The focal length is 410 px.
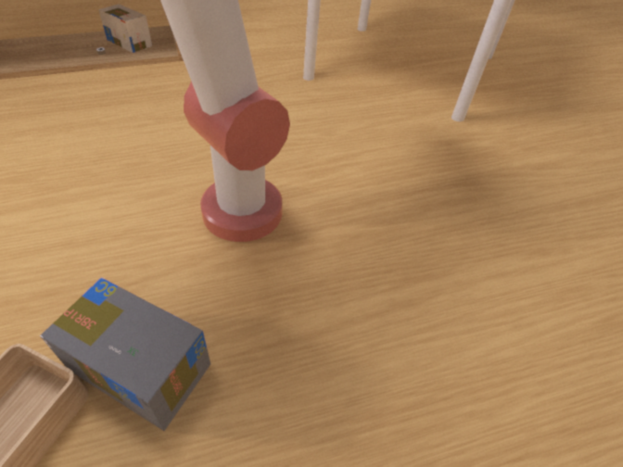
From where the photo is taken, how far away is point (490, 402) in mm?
506

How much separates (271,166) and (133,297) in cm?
40.7

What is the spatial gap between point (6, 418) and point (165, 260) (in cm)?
27.1

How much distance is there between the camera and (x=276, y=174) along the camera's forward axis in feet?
2.533

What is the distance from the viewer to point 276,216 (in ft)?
2.143

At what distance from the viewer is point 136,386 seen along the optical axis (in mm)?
394

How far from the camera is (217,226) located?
2.061ft

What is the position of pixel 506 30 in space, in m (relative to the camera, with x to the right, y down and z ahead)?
(0.620, -0.653, 1.351)

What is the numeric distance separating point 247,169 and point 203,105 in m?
0.100

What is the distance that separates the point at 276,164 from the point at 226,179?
22.0cm

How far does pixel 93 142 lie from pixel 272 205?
432 mm

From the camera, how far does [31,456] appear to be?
15.77 inches

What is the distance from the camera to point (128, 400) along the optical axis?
16.76 inches

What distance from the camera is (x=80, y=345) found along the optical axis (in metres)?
0.418

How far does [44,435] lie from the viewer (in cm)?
40.9

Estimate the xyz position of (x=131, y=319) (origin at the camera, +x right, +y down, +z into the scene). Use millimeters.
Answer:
(-204, 97, 444)

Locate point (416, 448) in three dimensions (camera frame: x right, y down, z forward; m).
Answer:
(0.115, 0.240, 0.462)
